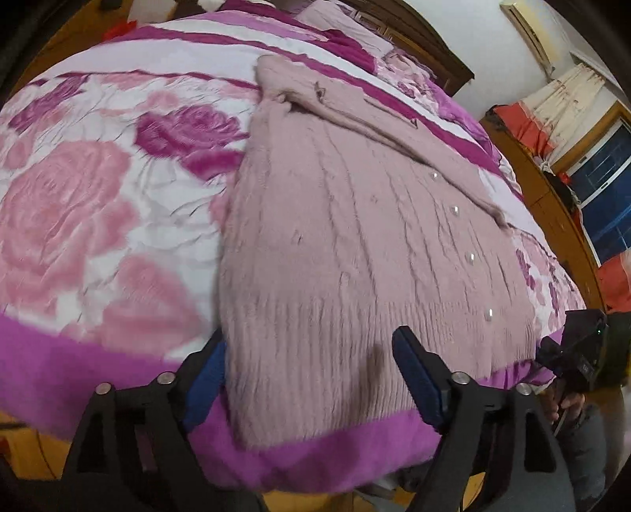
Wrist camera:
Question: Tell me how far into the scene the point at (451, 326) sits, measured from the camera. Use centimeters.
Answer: 16 cm

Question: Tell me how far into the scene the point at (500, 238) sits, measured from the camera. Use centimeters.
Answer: 35 cm

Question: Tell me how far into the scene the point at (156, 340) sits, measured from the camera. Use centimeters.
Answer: 8 cm

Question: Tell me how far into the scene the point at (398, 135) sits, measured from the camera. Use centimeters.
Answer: 30 cm

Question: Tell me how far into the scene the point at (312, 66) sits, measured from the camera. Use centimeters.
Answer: 40 cm

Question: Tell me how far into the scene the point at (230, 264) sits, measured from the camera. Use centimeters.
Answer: 11 cm

